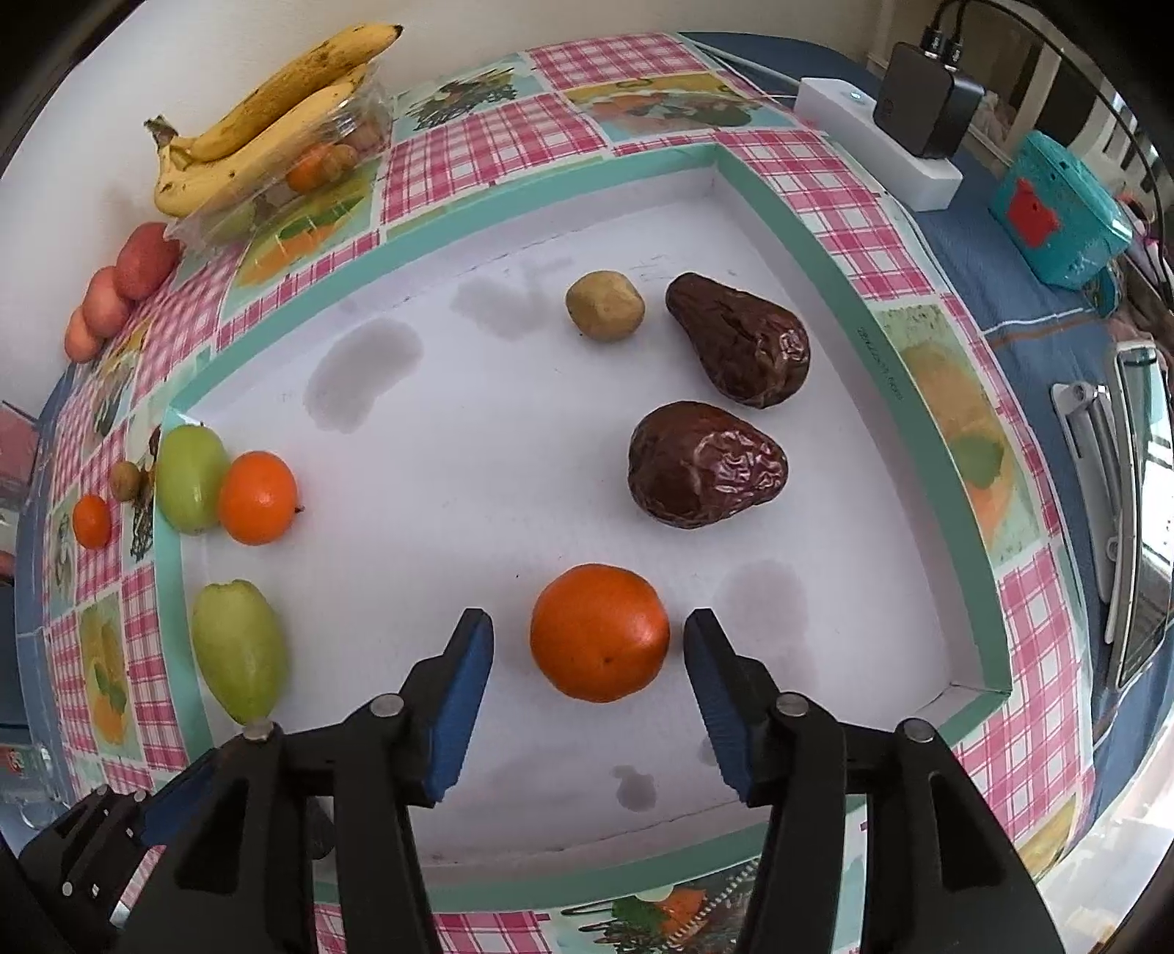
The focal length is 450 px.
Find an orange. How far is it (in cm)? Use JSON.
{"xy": [596, 624], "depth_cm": 10.4}
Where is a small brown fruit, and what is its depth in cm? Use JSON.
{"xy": [605, 306], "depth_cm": 13.3}
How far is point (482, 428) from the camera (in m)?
0.150
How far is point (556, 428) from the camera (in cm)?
14.7
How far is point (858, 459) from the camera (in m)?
0.132
